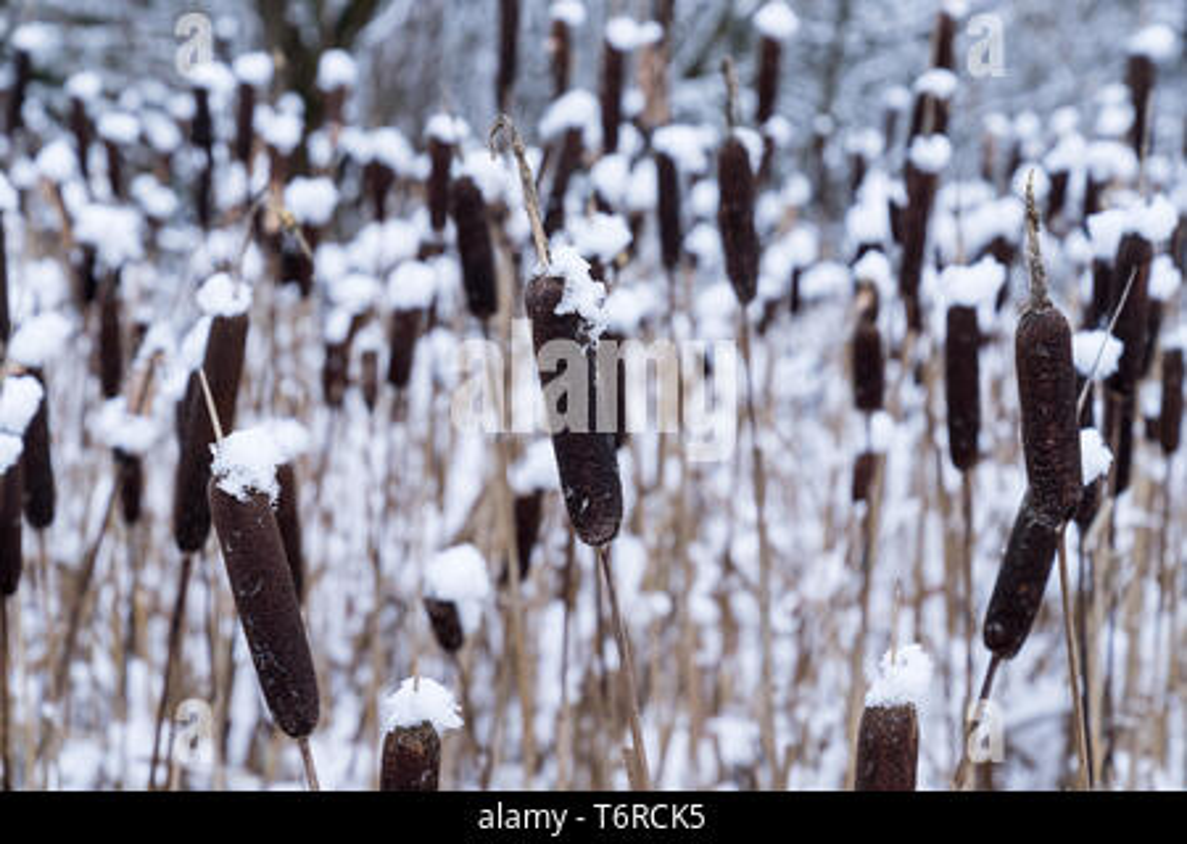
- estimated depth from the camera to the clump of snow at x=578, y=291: 76.9 centimetres
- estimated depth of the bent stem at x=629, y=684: 85.7 centimetres
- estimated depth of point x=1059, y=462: 83.0 centimetres
